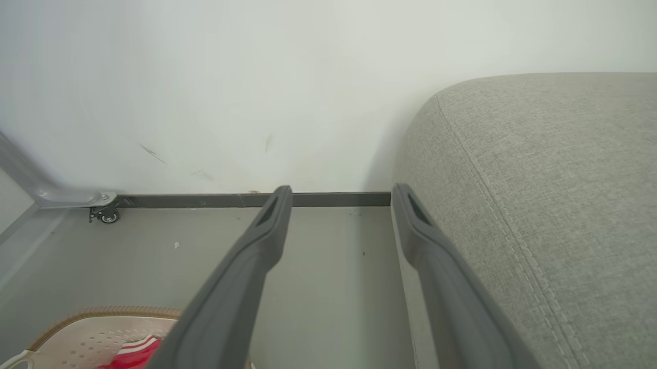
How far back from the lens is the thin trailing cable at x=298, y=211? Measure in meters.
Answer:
not found
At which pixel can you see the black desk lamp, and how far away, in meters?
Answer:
not in view
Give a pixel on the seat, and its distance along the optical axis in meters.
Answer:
x=539, y=179, 0.173 m
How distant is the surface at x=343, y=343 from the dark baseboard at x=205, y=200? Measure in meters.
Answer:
0.440
